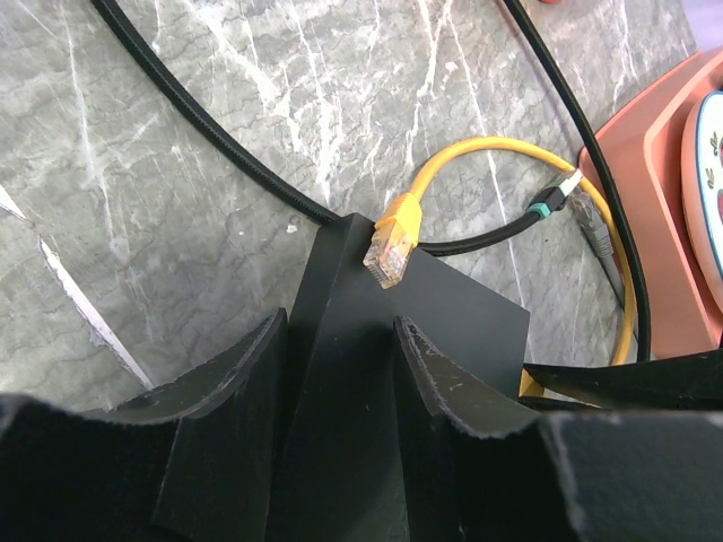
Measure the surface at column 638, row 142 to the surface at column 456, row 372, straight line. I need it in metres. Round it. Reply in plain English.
Close to 0.24 metres.
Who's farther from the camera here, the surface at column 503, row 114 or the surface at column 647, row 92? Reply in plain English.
It's the surface at column 647, row 92.
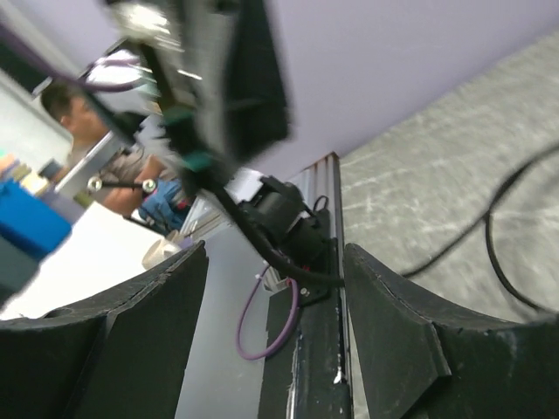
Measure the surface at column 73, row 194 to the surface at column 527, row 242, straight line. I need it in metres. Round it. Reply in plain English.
Close to 1.00 metres.
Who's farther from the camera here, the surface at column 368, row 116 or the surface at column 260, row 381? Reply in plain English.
It's the surface at column 368, row 116.
